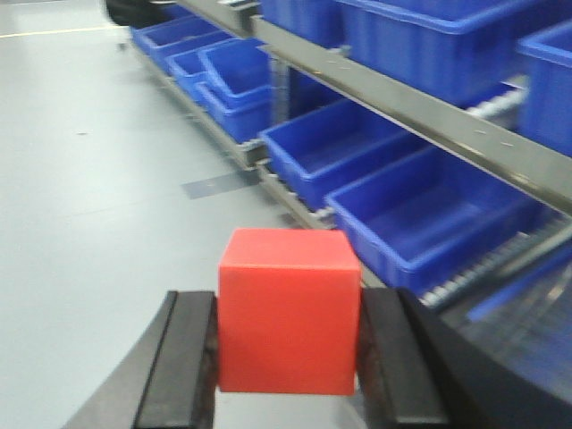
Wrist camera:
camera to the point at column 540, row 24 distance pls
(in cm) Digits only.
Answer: 82.1
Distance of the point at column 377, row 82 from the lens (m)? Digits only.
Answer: 0.925
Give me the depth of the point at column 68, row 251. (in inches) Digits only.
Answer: 64.8
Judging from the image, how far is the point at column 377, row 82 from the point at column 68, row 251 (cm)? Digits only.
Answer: 130.0
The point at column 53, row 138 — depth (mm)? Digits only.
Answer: 2392
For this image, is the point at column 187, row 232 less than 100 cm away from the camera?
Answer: No
